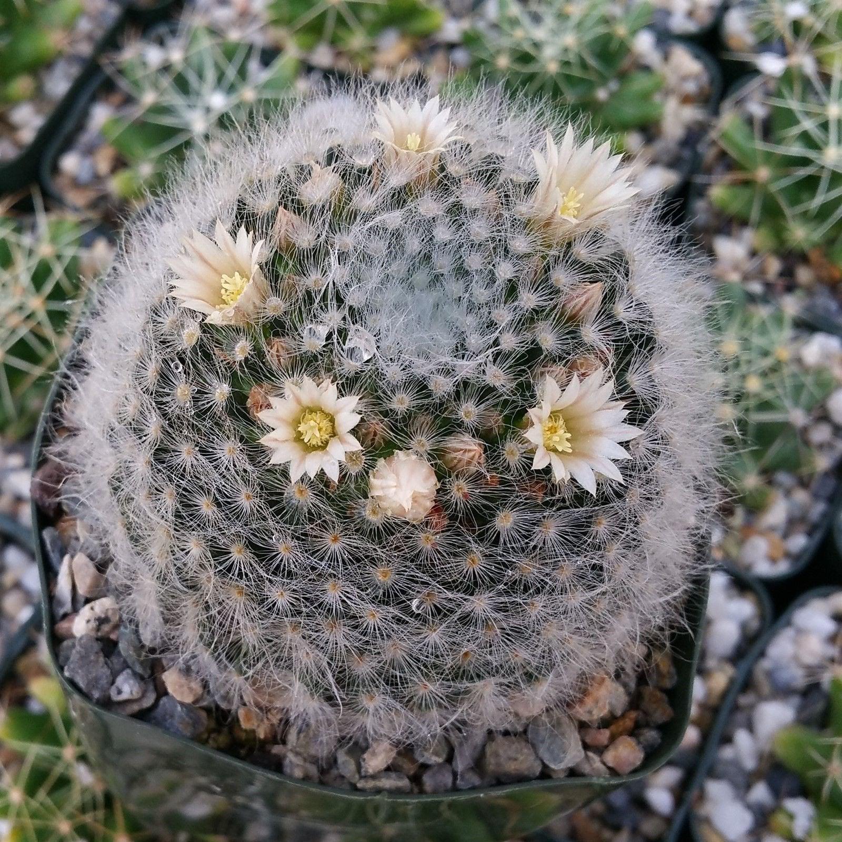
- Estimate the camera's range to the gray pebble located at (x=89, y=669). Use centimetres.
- approximately 15.8cm
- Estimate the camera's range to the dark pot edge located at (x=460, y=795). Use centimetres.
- approximately 15.0cm
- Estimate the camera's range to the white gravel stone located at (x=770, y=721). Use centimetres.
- approximately 19.4cm
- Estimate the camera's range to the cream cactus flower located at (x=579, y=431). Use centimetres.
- approximately 13.6cm
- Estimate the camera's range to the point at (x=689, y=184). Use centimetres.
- approximately 22.4cm
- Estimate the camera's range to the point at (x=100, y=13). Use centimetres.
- approximately 24.6cm
